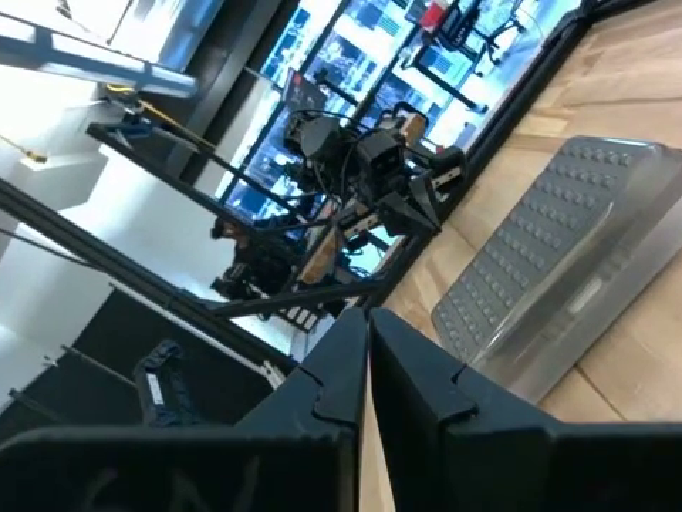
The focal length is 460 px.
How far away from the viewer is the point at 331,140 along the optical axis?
58.3 centimetres

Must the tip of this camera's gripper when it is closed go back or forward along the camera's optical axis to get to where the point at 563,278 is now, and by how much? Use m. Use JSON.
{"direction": "forward", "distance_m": 0.195}

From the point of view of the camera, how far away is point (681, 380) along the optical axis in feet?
0.837

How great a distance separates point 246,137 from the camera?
3.704 metres

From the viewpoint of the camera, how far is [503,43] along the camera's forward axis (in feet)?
11.723

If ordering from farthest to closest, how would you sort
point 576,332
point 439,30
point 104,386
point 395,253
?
point 439,30, point 104,386, point 395,253, point 576,332

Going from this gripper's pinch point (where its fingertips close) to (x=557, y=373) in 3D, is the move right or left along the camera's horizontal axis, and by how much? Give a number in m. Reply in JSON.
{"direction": "right", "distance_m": 0.142}

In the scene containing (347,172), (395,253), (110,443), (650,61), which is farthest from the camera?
(395,253)

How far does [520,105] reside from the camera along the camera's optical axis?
0.720 meters

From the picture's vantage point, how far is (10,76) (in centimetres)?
238.1

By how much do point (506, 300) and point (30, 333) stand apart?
9.691 feet

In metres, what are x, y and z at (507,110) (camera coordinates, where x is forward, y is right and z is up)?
(0.737, 0.265, 0.232)

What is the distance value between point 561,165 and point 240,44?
3.782 metres

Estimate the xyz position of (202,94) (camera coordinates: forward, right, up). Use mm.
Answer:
(3648, -1103, 1283)

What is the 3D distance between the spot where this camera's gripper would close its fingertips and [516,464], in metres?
0.066

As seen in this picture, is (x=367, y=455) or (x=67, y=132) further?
(x=67, y=132)

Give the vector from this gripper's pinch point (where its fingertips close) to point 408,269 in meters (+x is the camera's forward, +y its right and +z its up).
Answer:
(0.662, 0.103, -0.003)

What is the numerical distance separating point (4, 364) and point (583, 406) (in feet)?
9.532

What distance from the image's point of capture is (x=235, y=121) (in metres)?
3.699

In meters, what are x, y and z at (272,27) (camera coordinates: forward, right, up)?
(3.691, -0.555, 1.832)

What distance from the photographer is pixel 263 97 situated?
3.710 metres

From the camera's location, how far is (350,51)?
362.4cm

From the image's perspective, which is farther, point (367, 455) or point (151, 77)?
point (151, 77)

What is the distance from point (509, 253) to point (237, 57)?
3.768 metres

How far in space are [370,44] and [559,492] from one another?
13.000 ft

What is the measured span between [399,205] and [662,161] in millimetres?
296

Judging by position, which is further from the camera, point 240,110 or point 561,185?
point 240,110
